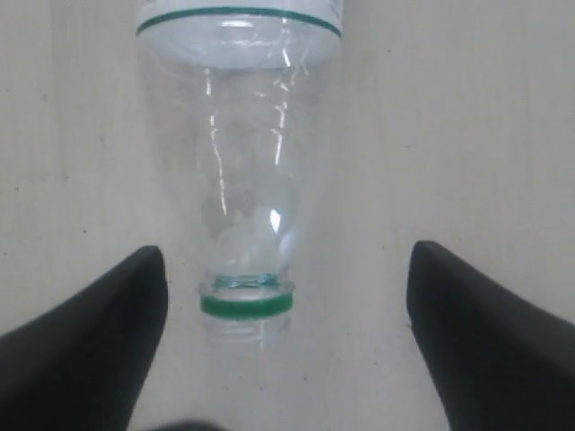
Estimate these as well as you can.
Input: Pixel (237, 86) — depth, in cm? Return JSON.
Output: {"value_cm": 17.5}
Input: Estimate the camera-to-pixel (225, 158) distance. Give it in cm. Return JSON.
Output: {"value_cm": 17.6}
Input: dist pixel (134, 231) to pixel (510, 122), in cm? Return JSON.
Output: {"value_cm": 15.6}
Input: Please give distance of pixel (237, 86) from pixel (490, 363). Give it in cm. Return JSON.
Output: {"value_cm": 13.0}
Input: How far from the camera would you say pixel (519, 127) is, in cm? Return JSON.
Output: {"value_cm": 16.7}
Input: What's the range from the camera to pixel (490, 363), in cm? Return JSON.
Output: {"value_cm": 8.6}
